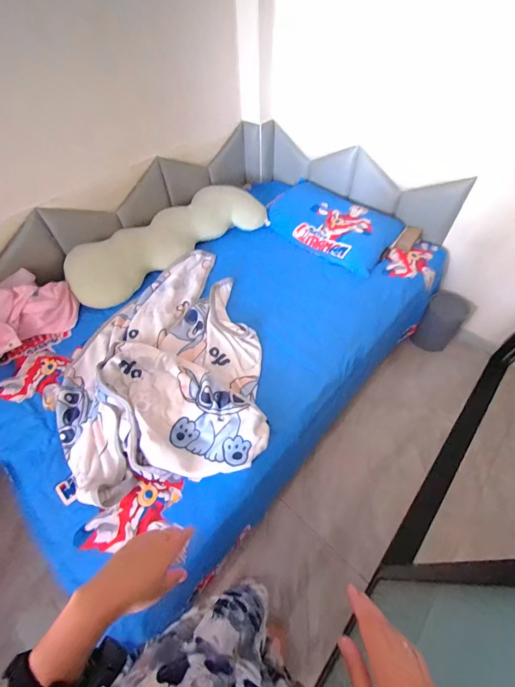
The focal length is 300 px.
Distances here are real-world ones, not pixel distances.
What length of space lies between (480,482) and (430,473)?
16.4cm

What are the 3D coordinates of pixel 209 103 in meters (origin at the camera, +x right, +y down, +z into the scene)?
(-0.195, -0.969, 1.229)

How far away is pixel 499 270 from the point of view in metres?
1.168

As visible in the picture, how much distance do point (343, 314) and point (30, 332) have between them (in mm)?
1066

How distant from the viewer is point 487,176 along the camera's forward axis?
3.529 ft

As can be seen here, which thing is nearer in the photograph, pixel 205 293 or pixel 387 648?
pixel 387 648

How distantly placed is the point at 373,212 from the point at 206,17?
2.993 feet

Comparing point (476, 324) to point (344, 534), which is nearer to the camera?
point (344, 534)

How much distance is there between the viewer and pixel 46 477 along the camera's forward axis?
819mm

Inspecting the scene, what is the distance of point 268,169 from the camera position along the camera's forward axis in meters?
1.516

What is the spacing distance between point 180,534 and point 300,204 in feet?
4.572

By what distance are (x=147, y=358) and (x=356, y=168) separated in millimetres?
1160

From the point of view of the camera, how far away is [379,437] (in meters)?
1.241

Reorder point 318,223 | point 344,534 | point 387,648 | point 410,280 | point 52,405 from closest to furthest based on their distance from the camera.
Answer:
point 387,648
point 52,405
point 344,534
point 410,280
point 318,223

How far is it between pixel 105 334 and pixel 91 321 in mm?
93

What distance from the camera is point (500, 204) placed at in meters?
1.075

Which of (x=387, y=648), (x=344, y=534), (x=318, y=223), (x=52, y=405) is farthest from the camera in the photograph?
(x=318, y=223)

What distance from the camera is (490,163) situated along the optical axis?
105.9 centimetres

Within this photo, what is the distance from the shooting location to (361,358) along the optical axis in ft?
3.589

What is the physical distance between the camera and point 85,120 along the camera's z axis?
0.940 metres

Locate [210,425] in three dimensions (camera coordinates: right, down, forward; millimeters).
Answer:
(-131, 228, 849)

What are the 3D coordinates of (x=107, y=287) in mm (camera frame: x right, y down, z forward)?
(-557, -207, 1126)

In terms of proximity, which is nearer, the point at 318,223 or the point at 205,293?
the point at 205,293
